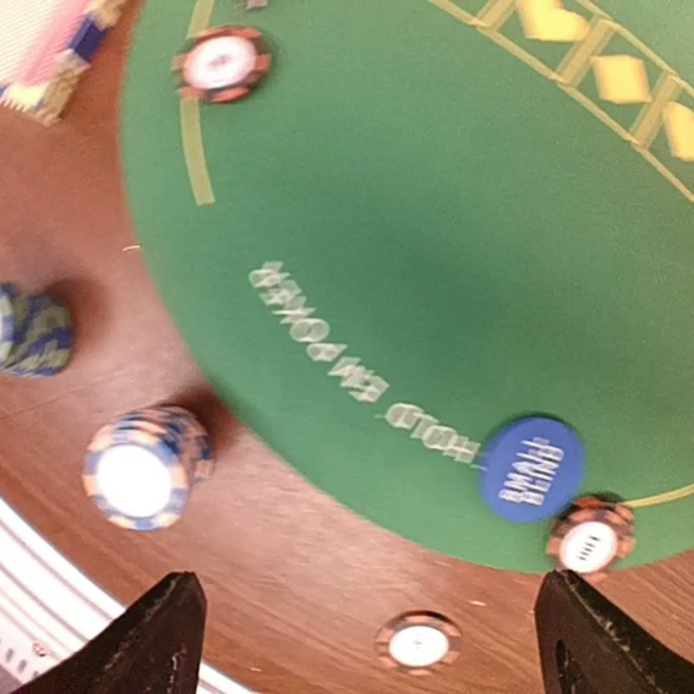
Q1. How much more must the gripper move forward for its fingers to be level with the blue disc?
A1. 0.100 meters.

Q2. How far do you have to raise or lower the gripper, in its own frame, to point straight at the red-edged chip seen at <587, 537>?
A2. 0.074 meters down.

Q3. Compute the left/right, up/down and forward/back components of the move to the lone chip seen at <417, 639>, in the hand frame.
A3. 0.025 meters right, 0.132 meters down, 0.073 meters forward.

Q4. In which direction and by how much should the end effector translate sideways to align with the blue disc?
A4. 0.071 meters right.

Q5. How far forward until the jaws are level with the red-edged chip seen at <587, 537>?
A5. 0.083 meters.

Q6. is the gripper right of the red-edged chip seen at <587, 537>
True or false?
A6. False.

